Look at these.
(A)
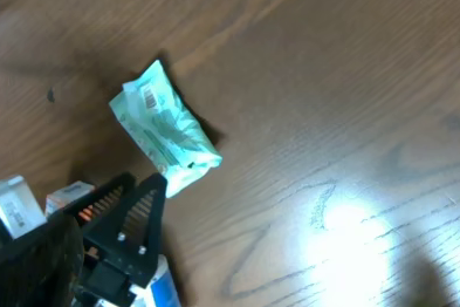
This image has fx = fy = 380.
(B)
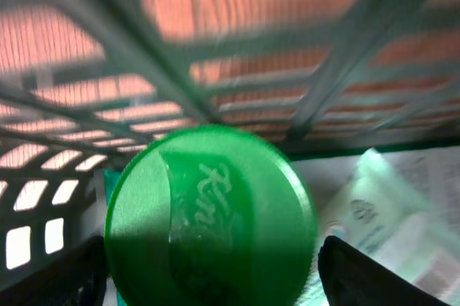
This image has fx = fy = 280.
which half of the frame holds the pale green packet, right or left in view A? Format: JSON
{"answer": "left"}
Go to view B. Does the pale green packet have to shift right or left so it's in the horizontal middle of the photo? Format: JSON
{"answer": "left"}
